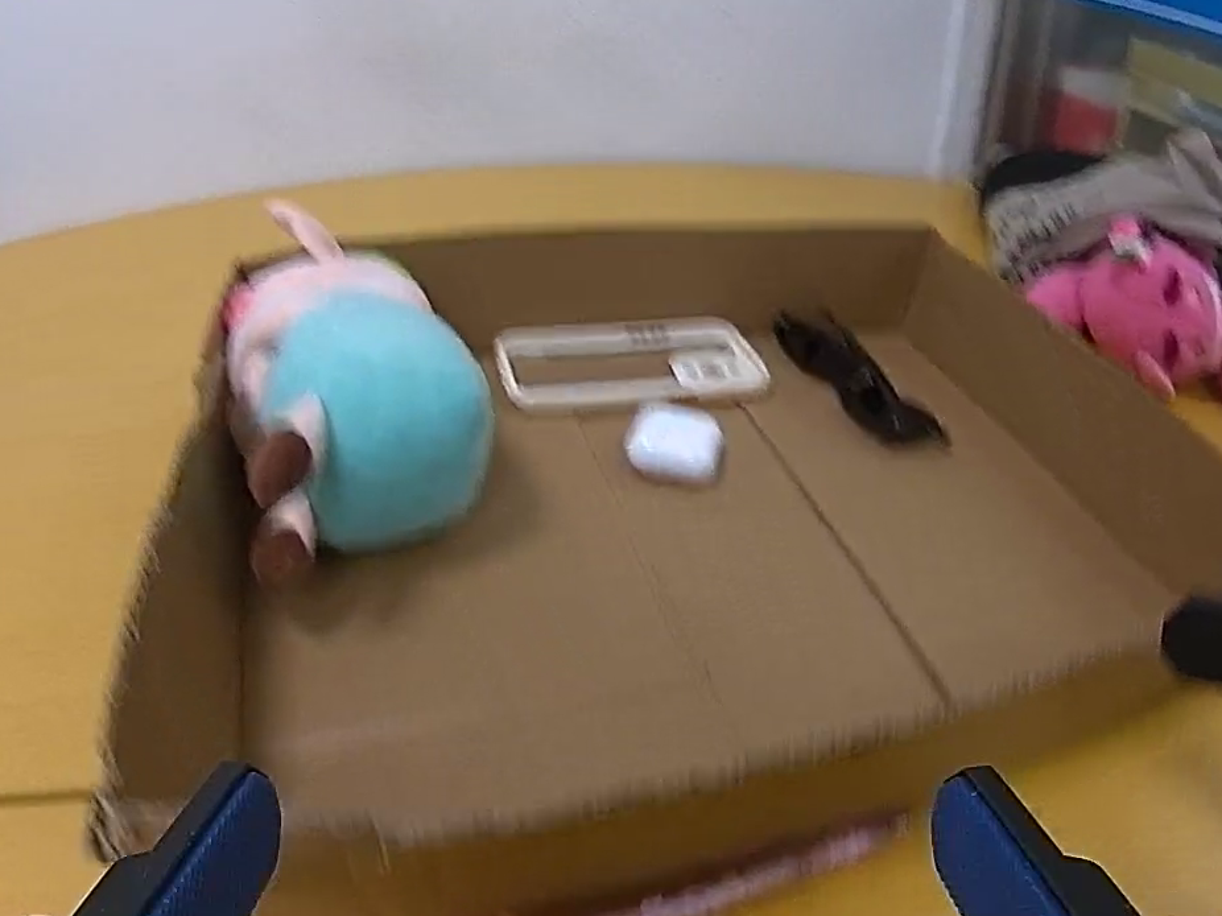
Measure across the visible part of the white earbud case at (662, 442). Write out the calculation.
Actual size ≈ 4.8 cm
Edges: (624, 439), (724, 449)
Size in pixels = √((724 − 624)² + (449 − 439)²) = 100 px
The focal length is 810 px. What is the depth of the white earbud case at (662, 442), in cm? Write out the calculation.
Distance = focal length × actual size ÷ size in pixels = 810 × 4.8 ÷ 100 = 38.9 cm
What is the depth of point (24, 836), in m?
0.218
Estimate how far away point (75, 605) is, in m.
0.305
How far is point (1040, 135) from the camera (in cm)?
98.3
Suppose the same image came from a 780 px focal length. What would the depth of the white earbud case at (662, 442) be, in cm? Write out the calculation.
Distance = focal length × actual size ÷ size in pixels = 780 × 4.8 ÷ 100 = 37.4 cm
